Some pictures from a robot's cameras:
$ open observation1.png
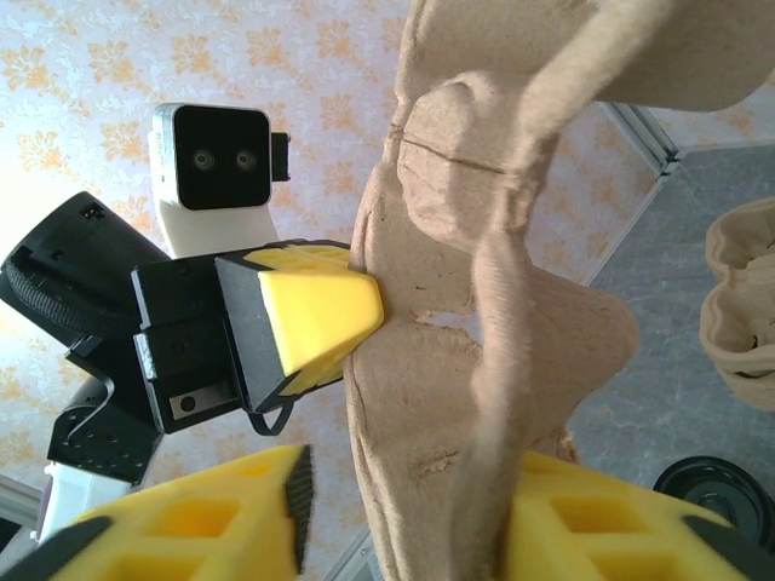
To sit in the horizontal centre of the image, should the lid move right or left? left
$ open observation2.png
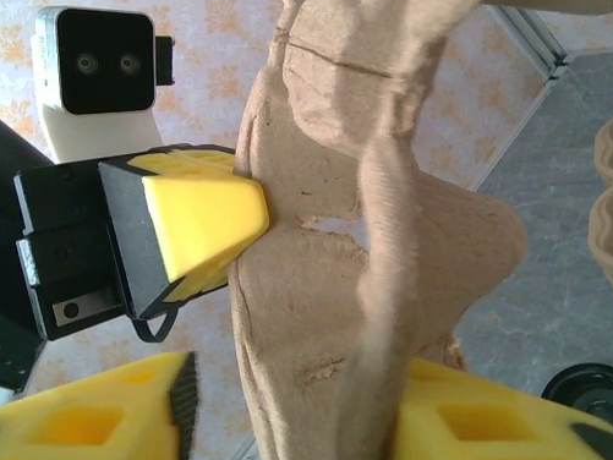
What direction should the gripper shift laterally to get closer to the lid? right
